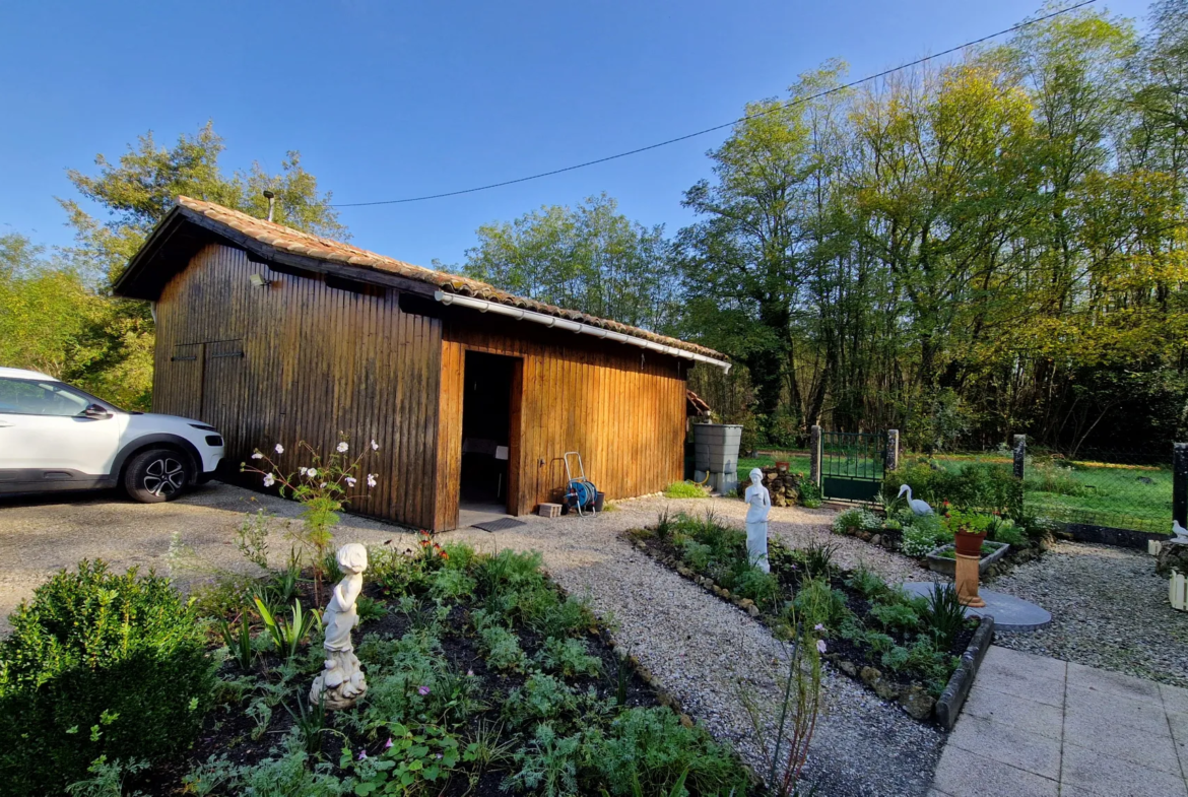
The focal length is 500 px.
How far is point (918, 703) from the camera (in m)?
2.494
